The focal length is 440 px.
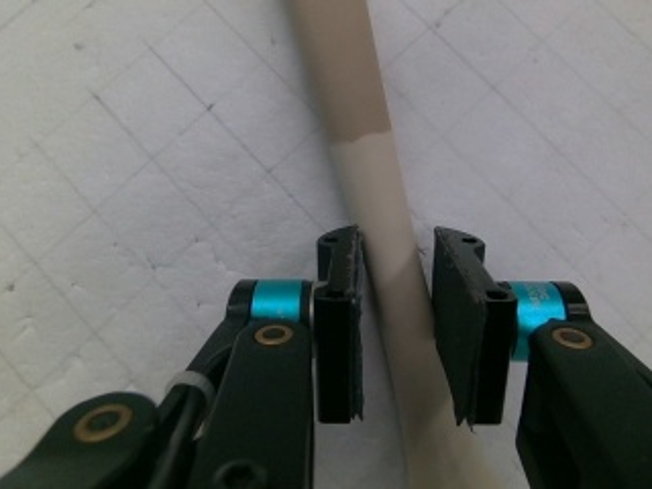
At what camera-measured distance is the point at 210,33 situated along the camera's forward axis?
12.1 centimetres

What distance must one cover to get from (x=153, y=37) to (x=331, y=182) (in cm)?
6.3

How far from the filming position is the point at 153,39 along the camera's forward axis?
0.401 feet

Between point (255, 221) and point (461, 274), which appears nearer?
point (461, 274)

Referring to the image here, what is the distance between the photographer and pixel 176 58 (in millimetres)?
121

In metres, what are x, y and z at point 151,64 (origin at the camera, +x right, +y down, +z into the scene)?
(-0.047, -0.048, 0.122)

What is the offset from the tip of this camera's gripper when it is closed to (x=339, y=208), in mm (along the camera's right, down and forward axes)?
(-14, -17, 1)

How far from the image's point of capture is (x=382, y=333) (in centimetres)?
9.4

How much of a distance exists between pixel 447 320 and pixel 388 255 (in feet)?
0.059

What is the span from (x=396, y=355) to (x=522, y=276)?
4.2cm

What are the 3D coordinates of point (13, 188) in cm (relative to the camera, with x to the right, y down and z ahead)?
(-8.1, -1.5, 12.0)

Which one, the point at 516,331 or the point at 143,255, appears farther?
the point at 143,255

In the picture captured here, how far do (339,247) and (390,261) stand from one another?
1.3 cm

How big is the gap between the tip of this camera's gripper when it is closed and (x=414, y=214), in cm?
1.6

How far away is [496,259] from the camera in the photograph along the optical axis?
11.0cm

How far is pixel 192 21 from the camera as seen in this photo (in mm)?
122

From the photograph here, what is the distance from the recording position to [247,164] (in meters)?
0.117

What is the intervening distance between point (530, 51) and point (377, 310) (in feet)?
0.271

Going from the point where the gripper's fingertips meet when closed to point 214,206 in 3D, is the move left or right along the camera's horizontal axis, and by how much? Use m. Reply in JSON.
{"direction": "left", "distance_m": 0.045}

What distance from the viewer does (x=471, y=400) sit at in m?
0.073

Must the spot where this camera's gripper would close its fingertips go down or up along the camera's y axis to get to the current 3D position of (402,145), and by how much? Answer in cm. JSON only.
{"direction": "up", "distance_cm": 3.3}

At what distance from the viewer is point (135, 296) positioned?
115 millimetres

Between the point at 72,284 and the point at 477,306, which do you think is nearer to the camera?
the point at 477,306

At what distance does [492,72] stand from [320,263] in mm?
72

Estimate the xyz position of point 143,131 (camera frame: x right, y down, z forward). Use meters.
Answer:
(-0.048, -0.030, 0.119)
